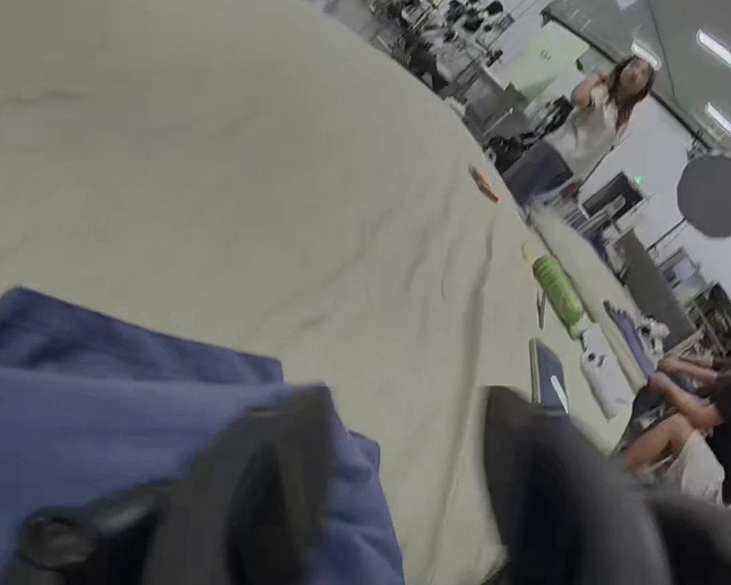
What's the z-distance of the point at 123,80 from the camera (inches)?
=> 10.2 in
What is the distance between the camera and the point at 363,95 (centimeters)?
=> 64.7 cm
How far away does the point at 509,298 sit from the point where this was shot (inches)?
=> 21.7 in
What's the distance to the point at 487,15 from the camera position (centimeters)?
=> 390.7 cm
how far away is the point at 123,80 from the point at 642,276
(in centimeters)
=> 364.5 cm
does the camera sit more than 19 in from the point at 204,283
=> no
